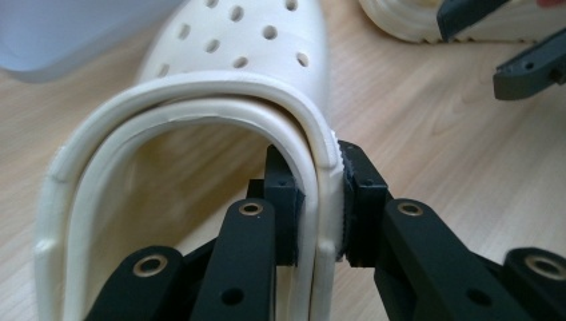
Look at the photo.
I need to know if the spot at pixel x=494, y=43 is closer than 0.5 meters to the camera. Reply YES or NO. YES
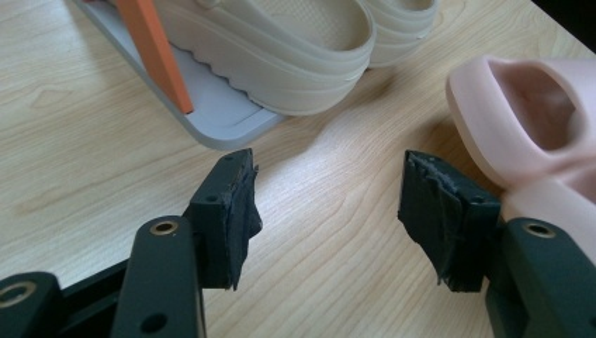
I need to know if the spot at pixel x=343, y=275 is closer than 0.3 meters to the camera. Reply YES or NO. YES
